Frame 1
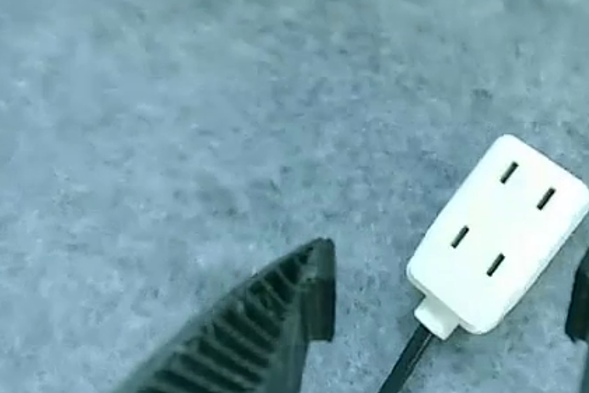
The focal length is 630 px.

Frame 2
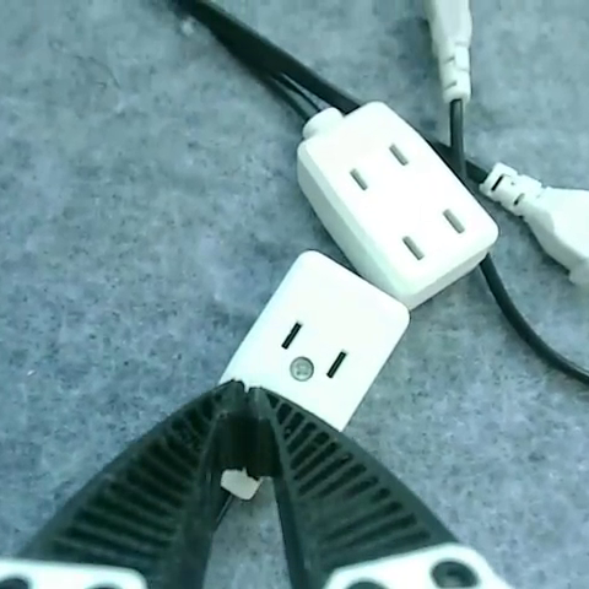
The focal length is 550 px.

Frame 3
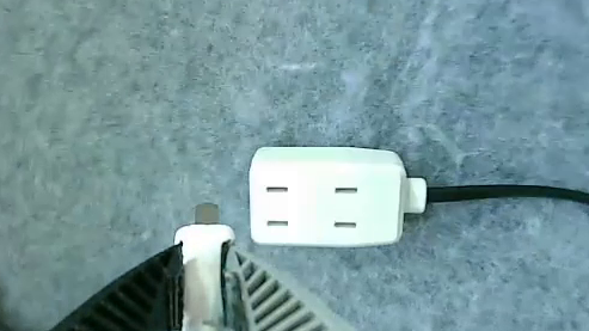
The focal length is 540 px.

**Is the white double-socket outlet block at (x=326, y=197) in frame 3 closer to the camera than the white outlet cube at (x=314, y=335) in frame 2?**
Nope.

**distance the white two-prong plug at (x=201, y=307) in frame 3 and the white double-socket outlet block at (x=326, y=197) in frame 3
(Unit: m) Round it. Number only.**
0.06

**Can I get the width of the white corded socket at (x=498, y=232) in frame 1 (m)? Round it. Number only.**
0.03

